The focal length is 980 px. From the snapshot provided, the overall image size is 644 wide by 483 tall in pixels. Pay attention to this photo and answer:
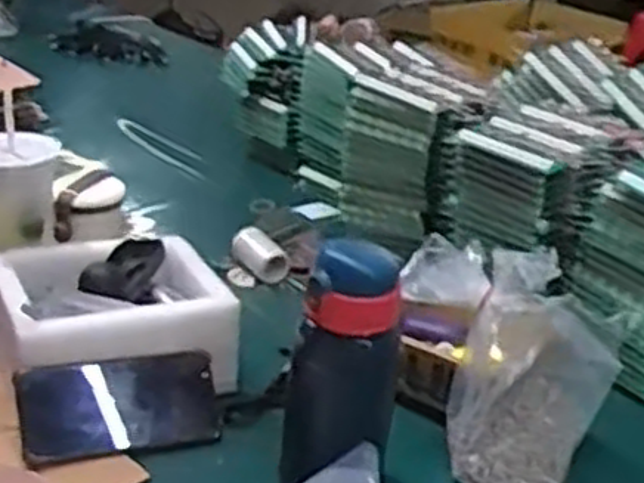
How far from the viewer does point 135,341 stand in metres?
0.799

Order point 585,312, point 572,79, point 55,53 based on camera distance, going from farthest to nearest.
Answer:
1. point 55,53
2. point 572,79
3. point 585,312

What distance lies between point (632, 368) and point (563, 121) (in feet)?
0.927

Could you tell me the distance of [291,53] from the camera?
4.493ft

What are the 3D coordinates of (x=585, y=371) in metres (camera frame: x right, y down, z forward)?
(0.209, 0.105, 0.789)

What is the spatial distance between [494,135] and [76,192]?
0.413 meters

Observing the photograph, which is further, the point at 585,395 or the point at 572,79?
the point at 572,79

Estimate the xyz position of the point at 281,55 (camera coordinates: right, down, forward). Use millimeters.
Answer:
(-58, -253, 1377)

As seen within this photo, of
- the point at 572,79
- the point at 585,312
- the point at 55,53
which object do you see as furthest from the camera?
the point at 55,53

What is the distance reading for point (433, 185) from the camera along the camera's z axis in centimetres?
104.2

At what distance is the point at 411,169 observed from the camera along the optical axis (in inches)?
41.89

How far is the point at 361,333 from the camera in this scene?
27.36 inches

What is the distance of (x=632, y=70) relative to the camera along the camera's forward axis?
1.139m

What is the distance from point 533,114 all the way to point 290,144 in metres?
0.389

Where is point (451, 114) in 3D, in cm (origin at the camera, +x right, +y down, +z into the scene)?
(13.3, -13.0, 104.6)

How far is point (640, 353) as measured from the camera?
904 millimetres

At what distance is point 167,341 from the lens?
32.12 inches

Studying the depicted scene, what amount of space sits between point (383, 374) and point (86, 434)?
245 millimetres

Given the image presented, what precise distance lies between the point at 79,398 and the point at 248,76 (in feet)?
2.388

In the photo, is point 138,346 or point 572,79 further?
point 572,79

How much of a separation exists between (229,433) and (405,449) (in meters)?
0.148

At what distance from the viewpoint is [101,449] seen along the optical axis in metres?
0.768
